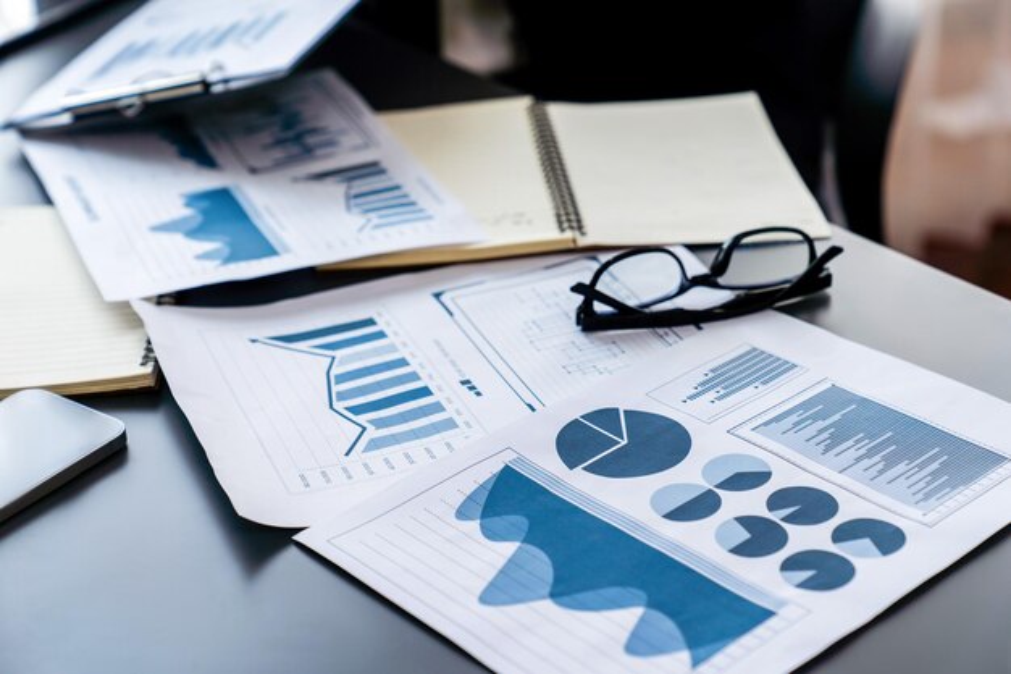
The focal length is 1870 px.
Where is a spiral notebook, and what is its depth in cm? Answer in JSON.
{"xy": [603, 175], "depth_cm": 111.3}
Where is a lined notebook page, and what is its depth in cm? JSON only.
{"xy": [680, 172], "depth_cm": 111.0}
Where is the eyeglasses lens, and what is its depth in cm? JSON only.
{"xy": [766, 261], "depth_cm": 101.2}
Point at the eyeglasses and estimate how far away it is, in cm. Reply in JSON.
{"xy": [717, 288], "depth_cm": 97.1}
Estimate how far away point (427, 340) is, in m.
0.952
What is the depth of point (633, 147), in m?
1.146
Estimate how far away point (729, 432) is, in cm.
86.3
